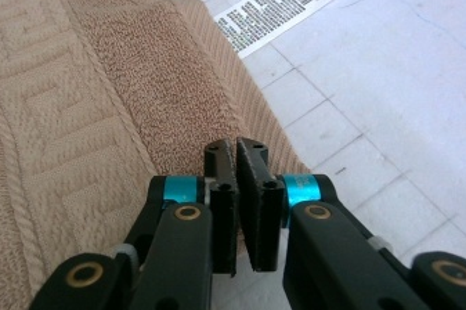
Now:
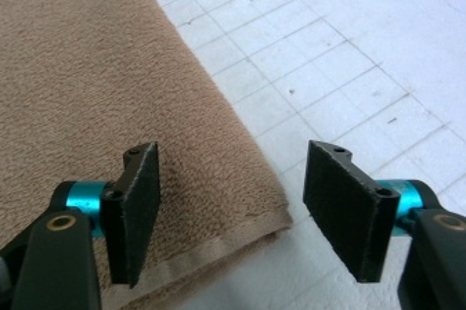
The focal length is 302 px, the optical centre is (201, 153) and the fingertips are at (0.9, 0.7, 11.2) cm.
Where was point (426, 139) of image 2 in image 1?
[379, 193]
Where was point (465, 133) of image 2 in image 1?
[426, 185]
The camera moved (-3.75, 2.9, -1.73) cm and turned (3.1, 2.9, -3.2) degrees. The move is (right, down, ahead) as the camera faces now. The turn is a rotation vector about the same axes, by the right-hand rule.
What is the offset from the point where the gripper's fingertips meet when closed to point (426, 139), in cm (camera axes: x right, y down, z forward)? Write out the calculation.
In image 1: (379, 193)
Lens distortion: small
With the camera's turn undone = (379, 193) rotated by (-3.1, -2.9, 3.2) degrees = (358, 218)
Disparity in y = 218 - 139 = 79 px
Pixels from centre = 218 - 153 = 65 px
Depth = (focal length * move down - pixels from centre * move ahead) / disparity = (302 * 2.9 - 65 * (-1.73)) / 79 = (875.8 - (-112.45)) / 79 = 988.25 / 79 = 12.5 cm
Right of the camera = (x - centre x) * depth / focal length = (426 - 201) * 12.5 / 302 = 9.3 cm
Down from the camera = (y - centre y) * depth / focal length = (139 - 153) * 12.5 / 302 = -0.6 cm
Offset = (right, down, depth) - fingertips = (9.3, -0.6, 12.5) - (0.9, 0.7, 11.2) = (8.4, -1.3, 1.3) cm
Is that point where the fingertips would close? no
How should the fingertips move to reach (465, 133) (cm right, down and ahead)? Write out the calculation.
In image 1: (426, 185)
Lens distortion: small
With the camera's turn undone = (426, 185) rotated by (-3.1, -2.9, 3.2) degrees = (402, 212)
Disparity in y = 212 - 133 = 79 px
Pixels from centre = 212 - 153 = 59 px
Depth = (focal length * move down - pixels from centre * move ahead) / disparity = (302 * 2.9 - 59 * (-1.73)) / 79 = (875.8 - (-102.07)) / 79 = 977.87 / 79 = 12.4 cm
Right of the camera ≈ 11.0 cm
Down from the camera ≈ -0.8 cm
Offset = (right, down, depth) - fingertips = (11.0, -0.8, 12.4) - (0.9, 0.7, 11.2) = (10.1, -1.5, 1.2) cm
Is that point where the fingertips would close? no
